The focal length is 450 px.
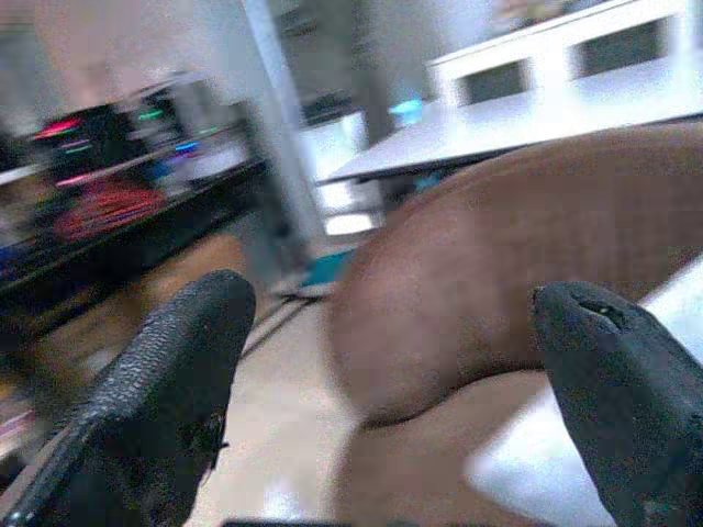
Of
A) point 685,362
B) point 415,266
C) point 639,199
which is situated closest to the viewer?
point 685,362

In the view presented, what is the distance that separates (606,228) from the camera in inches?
26.48

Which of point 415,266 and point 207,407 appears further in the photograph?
point 415,266

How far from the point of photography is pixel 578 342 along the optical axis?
80mm

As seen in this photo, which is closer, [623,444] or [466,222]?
[623,444]

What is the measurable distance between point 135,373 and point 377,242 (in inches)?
29.28

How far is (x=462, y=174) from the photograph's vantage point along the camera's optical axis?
0.83m

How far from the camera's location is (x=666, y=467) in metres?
0.06

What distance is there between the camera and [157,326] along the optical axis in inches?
2.94

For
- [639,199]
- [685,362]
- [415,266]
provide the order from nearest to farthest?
[685,362] → [639,199] → [415,266]

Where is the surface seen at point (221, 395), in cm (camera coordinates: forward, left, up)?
(8.2, 2.5, -2.4)

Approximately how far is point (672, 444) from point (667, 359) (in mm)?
12

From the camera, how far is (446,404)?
30.81 inches

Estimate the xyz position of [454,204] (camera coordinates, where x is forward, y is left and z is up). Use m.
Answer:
(0.796, -0.177, 0.106)

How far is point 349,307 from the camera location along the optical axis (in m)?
0.75

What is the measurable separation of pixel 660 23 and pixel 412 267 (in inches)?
39.38

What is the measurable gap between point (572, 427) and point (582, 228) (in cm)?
68.5

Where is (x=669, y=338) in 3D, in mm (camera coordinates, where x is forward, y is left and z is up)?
(69, -49, -12)

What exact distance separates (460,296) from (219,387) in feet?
2.39

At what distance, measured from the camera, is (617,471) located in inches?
2.85

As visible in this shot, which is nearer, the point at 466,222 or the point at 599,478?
the point at 599,478

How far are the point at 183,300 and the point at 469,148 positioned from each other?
37.02 inches

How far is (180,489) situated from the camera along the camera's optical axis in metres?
0.07
